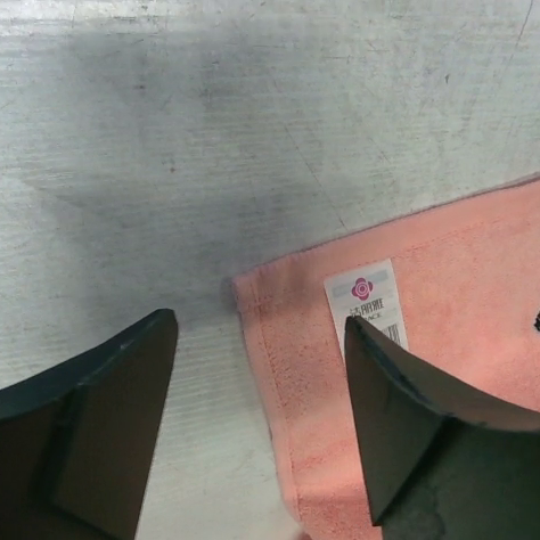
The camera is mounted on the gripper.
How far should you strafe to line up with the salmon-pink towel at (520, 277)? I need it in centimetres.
right 12.7 centimetres

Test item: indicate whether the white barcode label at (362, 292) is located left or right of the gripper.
right

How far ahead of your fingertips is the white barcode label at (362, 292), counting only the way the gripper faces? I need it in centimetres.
around 3.5 centimetres

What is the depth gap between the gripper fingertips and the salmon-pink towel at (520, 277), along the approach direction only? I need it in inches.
around 2.3 inches

